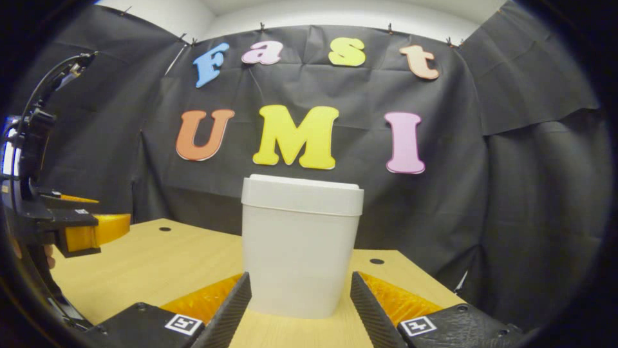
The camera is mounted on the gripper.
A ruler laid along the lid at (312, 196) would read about 18 cm.
